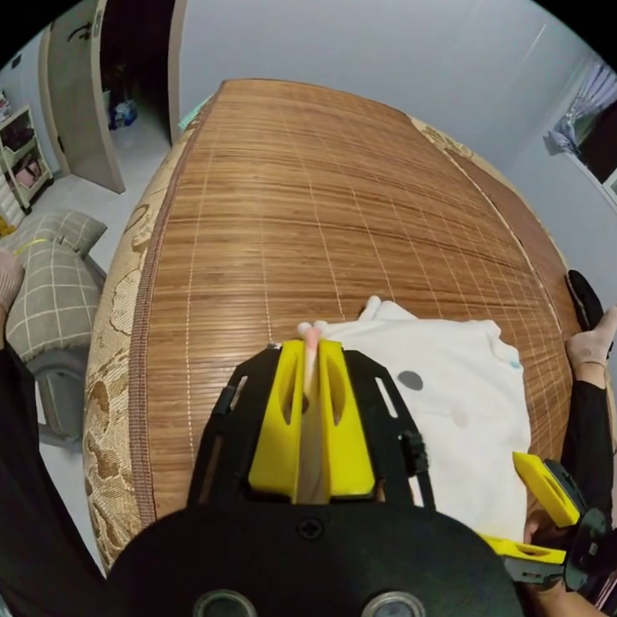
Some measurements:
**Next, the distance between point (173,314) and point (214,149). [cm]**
approx. 35.3cm

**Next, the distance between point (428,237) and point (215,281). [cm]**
approx. 36.4cm

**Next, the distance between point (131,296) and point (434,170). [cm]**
approx. 82.7cm

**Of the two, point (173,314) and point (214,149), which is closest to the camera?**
point (173,314)

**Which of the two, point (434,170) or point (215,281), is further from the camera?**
point (434,170)

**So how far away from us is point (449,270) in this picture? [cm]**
approx. 36.1cm

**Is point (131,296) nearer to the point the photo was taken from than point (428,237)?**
yes

